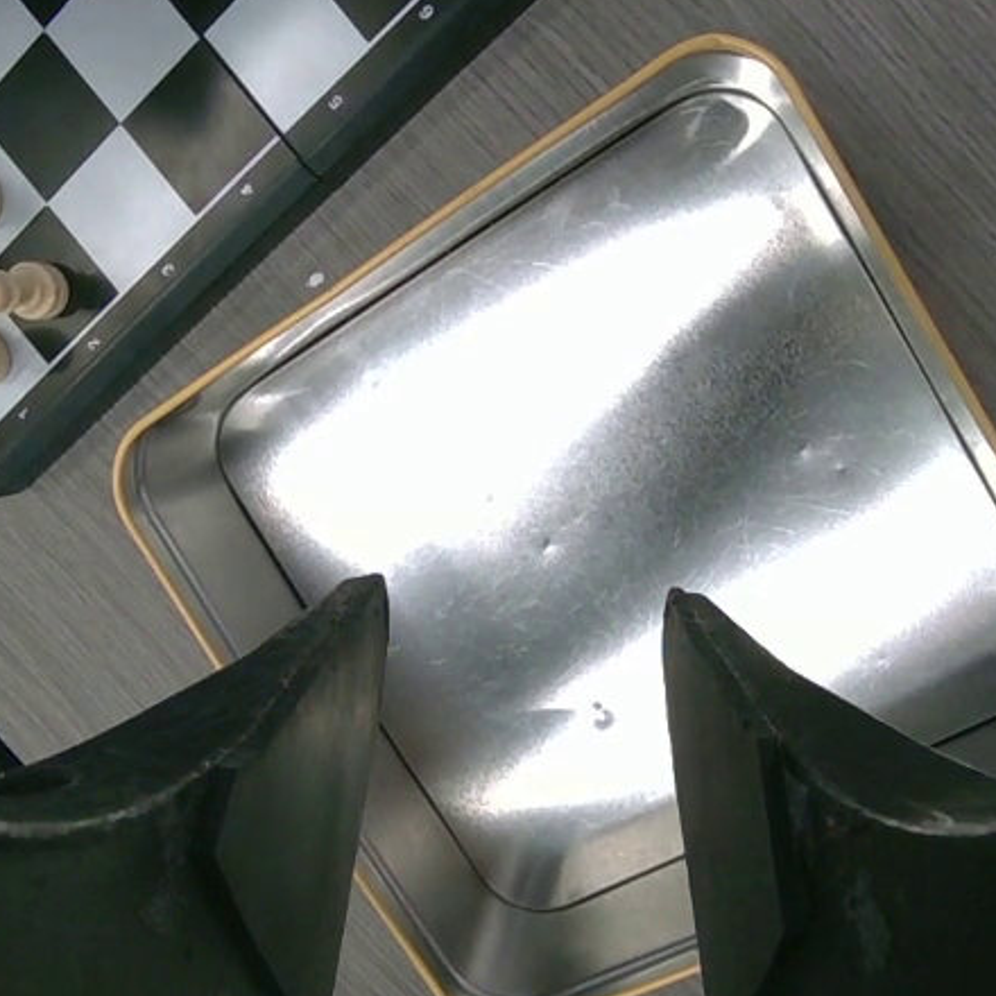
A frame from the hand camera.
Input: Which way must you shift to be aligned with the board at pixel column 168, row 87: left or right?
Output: left
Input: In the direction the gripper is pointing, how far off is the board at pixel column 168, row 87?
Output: approx. 0.164 m
